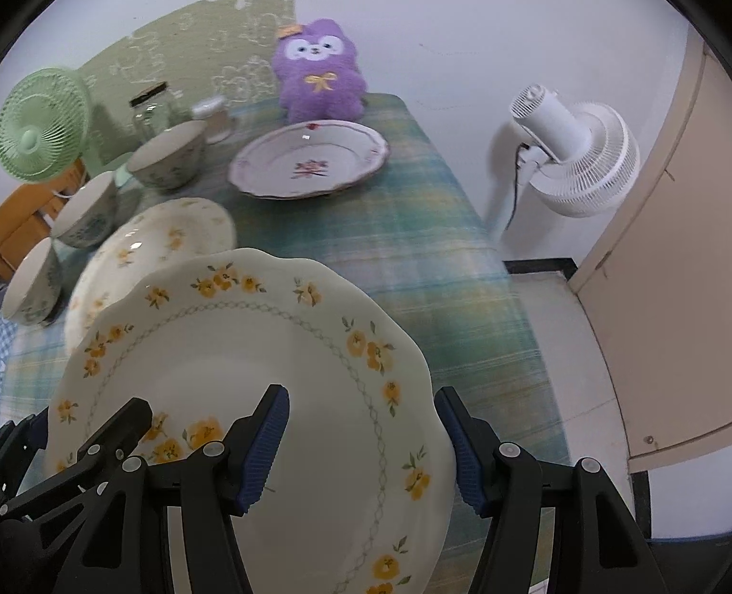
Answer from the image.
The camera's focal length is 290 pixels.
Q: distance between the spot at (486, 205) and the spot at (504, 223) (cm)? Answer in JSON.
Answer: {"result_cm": 19.4}
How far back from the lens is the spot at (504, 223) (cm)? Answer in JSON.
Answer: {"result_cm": 63.6}
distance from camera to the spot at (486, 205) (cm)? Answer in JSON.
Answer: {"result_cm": 80.1}
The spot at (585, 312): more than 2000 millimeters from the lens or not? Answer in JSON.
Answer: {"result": false}
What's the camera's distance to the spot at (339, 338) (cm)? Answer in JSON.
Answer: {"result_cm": 13.1}
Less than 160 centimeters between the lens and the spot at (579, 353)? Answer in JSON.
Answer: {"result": true}
